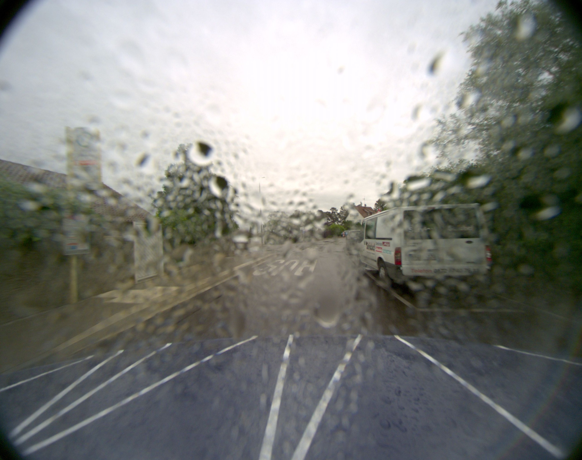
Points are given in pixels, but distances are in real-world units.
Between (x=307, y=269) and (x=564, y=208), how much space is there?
7.08 meters

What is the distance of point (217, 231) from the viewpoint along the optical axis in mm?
11570

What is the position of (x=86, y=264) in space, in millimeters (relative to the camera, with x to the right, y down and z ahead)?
(-4668, 733, 4641)

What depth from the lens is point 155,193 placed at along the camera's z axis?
10215 mm

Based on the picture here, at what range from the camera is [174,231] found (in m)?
7.42

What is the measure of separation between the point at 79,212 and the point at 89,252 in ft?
3.18

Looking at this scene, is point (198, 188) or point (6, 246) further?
point (198, 188)

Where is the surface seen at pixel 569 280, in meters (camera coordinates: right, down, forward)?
(5.78, 1.01, 4.27)

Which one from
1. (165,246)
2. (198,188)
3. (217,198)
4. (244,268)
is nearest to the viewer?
(165,246)

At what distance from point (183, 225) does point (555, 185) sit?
1065 cm

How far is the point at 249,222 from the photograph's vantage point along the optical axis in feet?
93.4

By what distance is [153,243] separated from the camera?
6924 mm

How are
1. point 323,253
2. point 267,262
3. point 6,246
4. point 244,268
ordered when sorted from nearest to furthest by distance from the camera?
point 6,246, point 244,268, point 267,262, point 323,253

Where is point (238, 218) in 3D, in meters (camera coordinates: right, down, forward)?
(-3.77, -0.95, 14.26)

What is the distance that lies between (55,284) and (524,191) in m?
10.4

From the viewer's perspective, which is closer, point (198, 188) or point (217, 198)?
point (198, 188)

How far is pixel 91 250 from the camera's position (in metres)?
4.77

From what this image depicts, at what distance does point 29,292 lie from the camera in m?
3.66

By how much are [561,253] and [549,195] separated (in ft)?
4.77

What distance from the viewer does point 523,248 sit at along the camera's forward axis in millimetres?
5002

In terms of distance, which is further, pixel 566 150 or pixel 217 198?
pixel 217 198

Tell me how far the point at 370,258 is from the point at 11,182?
17579 mm

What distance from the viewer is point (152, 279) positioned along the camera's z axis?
268 inches
